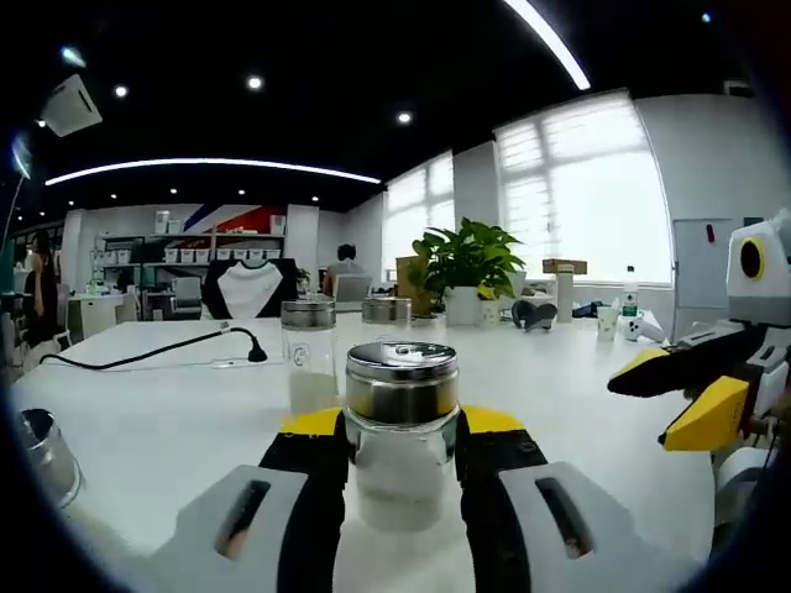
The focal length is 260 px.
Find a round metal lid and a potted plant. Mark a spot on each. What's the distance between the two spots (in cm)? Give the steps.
Round metal lid: at (383, 361), depth ≈ 8.8 cm
Potted plant: at (471, 260), depth ≈ 80.4 cm
Gap across the image ≈ 26.0 cm
Depth gap = 80.4 - 8.8 = 71.6 cm
Total distance = √(gap across the image² + depth gap²) = √(26.0² + 71.6²) = 76.2 cm
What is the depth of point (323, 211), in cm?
516.6
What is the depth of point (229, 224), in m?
4.067
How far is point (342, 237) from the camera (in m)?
5.349
